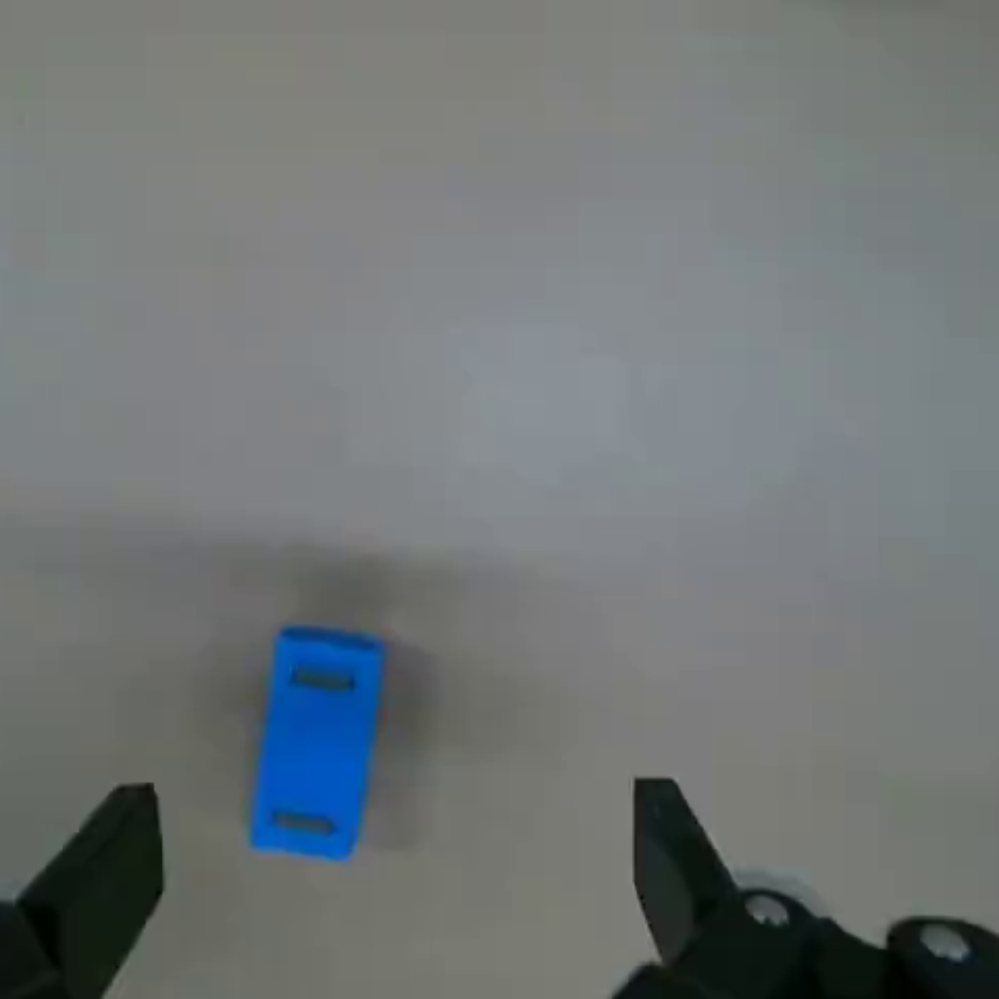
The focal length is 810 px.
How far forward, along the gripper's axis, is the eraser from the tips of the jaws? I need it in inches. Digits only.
9.1

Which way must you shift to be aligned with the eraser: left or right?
left

